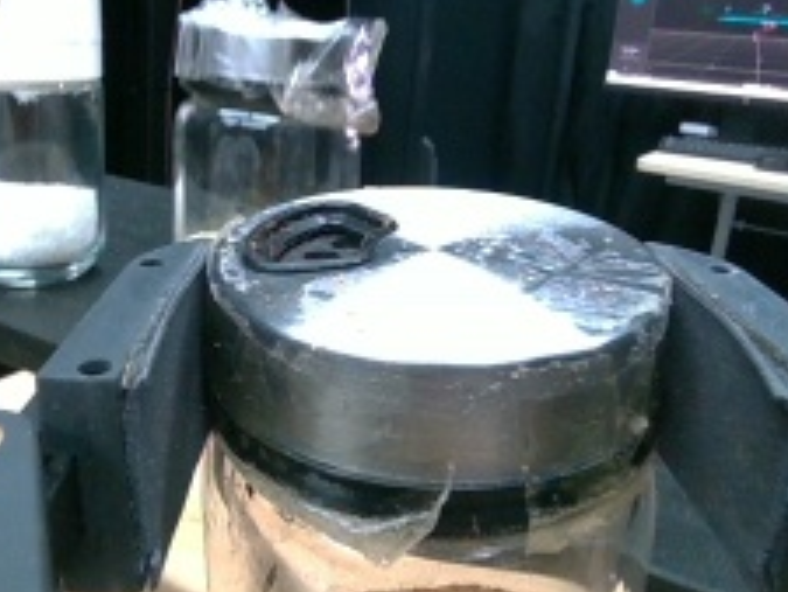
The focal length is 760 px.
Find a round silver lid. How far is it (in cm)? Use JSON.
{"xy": [439, 317], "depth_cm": 7.4}
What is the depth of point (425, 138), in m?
1.63
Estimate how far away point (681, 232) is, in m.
1.98
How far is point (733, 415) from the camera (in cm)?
7.6
